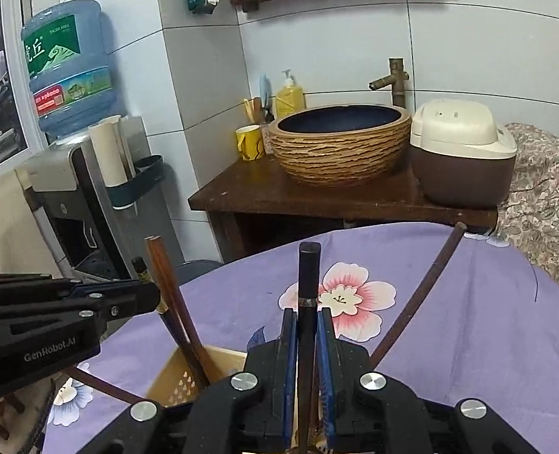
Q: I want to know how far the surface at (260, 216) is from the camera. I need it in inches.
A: Looks like 39.8 inches.
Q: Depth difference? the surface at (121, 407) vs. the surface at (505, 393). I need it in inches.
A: 3.2 inches more distance.
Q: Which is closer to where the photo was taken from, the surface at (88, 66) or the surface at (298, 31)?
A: The surface at (88, 66) is closer to the camera.
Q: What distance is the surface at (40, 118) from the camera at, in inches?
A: It's roughly 28.2 inches from the lens.
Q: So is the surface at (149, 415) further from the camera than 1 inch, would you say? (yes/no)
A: Yes
